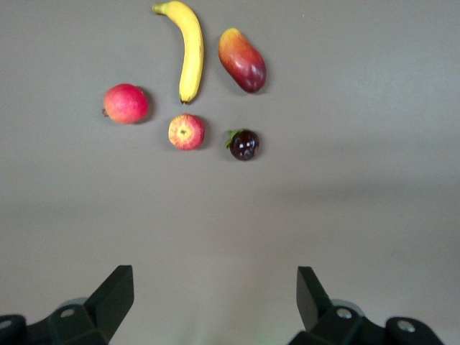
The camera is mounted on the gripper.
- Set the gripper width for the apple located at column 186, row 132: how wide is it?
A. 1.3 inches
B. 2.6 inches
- B. 2.6 inches
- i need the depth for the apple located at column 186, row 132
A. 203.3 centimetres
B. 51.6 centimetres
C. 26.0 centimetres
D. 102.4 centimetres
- B. 51.6 centimetres
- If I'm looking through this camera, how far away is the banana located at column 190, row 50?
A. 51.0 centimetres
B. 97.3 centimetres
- A. 51.0 centimetres
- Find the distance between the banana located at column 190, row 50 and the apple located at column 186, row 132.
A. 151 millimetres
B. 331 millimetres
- A. 151 millimetres
